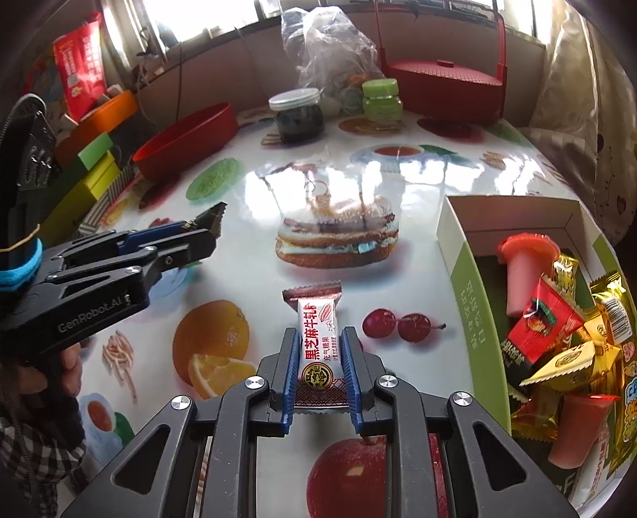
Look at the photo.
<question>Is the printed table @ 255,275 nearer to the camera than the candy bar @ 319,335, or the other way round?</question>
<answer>The candy bar</answer>
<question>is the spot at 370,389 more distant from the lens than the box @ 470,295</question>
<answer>No</answer>
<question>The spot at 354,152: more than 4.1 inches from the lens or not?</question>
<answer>Yes</answer>
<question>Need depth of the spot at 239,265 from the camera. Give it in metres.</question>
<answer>Approximately 0.18 metres</answer>
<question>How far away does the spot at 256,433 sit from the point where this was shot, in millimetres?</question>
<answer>Approximately 65 millimetres</answer>
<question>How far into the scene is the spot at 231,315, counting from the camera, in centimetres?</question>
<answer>Approximately 16 centimetres</answer>
